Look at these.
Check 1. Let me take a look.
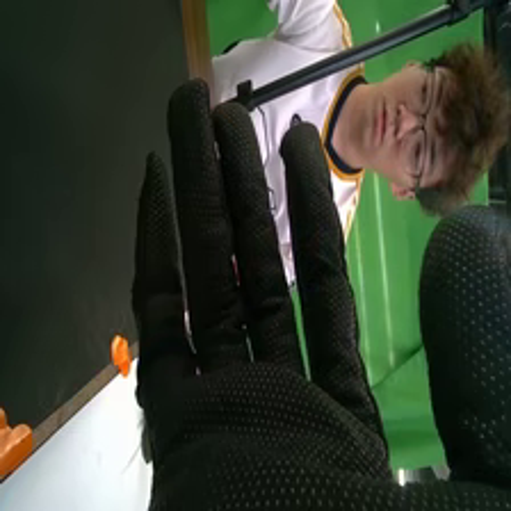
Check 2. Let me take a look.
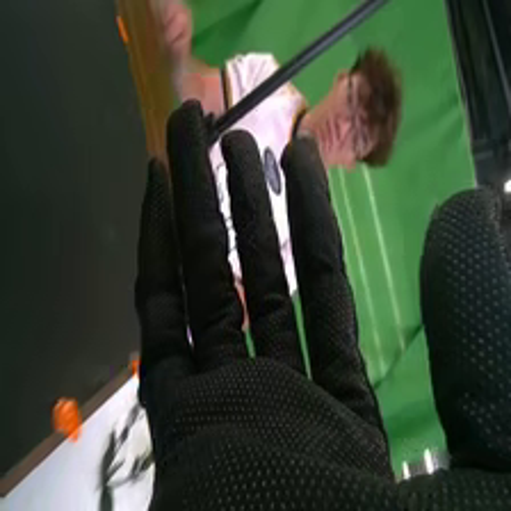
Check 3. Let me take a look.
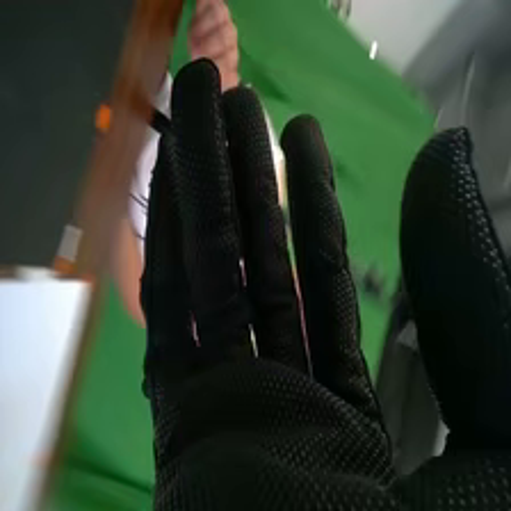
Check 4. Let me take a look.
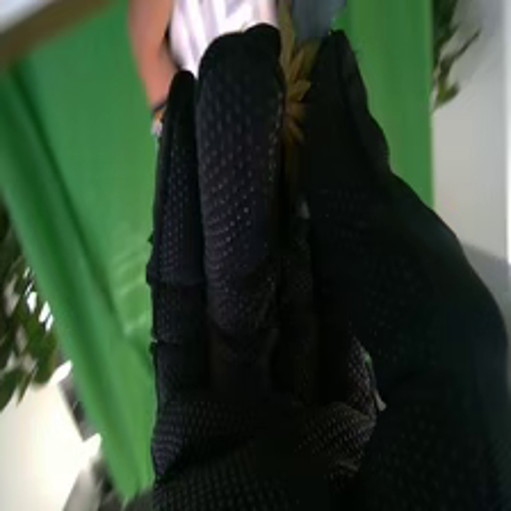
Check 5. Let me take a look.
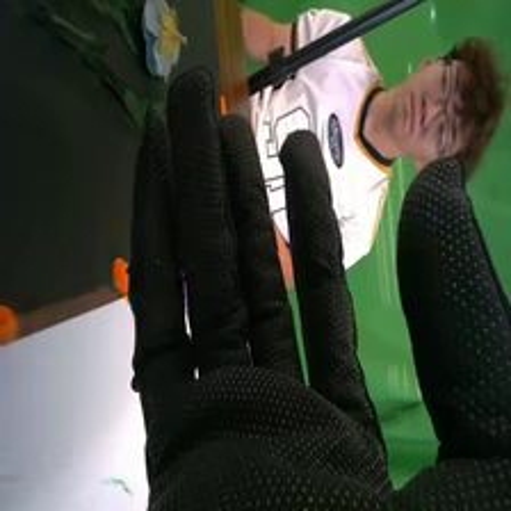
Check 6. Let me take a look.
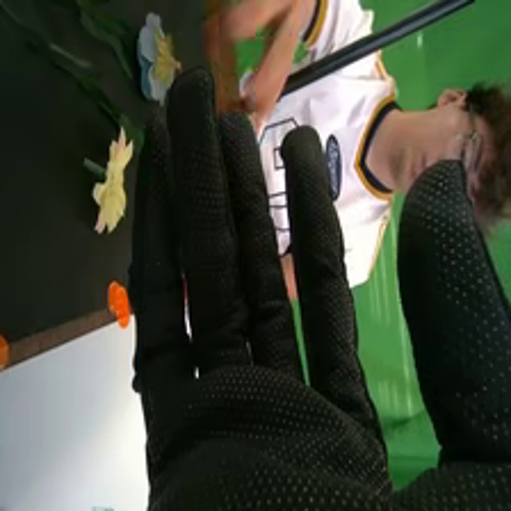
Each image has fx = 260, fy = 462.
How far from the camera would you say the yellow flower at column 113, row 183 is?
18.6 cm.

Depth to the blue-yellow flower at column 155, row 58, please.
23.9 cm.

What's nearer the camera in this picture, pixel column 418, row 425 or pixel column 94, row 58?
Pixel column 94, row 58.

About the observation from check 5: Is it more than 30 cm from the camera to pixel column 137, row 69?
No.

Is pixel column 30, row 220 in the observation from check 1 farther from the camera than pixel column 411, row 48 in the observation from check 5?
No.

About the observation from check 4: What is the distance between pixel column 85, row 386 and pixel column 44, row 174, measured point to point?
65.1 cm.

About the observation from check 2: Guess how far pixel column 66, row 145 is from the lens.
25.0 cm.

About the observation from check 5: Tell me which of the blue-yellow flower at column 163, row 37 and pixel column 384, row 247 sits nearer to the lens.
The blue-yellow flower at column 163, row 37.

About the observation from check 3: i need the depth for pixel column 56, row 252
31.2 cm.

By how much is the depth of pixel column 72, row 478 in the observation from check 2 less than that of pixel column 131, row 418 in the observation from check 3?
97.9 cm.

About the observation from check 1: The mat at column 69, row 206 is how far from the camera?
17.5 cm.

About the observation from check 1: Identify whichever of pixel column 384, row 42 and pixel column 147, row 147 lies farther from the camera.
Pixel column 384, row 42.

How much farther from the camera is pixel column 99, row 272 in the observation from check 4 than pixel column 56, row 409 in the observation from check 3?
77.8 cm.

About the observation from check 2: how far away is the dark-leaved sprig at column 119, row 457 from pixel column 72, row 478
4.7 cm.

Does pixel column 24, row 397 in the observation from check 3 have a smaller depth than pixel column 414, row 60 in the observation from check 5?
Yes.

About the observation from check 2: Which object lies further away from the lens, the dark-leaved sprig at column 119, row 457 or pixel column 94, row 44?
Pixel column 94, row 44.

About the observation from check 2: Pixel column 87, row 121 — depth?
28.3 cm.

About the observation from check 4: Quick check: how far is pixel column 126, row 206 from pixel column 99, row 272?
22.9 cm.

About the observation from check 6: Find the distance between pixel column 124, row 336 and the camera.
20.2 cm.

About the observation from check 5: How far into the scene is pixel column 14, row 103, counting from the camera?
14.0 cm.

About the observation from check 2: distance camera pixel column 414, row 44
142.1 cm.

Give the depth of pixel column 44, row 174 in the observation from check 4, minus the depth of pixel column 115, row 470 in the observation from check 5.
89.7 cm.

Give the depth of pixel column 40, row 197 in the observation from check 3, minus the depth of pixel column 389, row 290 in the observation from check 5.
-98.6 cm.

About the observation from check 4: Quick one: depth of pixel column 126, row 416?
143.7 cm.

